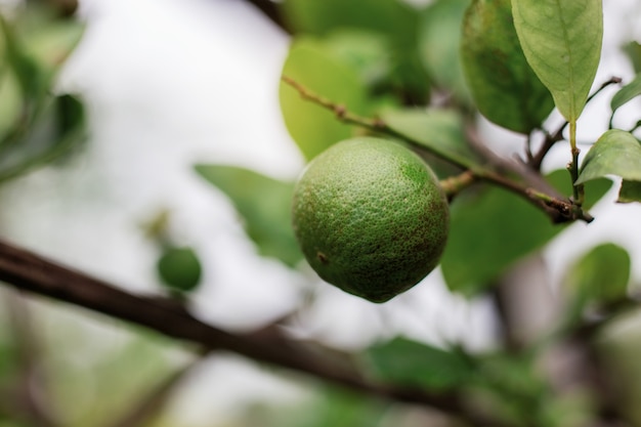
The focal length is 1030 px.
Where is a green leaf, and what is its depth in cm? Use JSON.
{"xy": [500, 231], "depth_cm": 44.0}
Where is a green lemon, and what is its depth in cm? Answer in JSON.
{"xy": [371, 217], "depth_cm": 31.9}
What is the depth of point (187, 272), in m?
0.544
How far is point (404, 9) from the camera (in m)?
0.583
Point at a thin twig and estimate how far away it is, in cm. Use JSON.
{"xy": [454, 159], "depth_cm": 34.0}
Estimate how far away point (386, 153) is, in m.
0.329
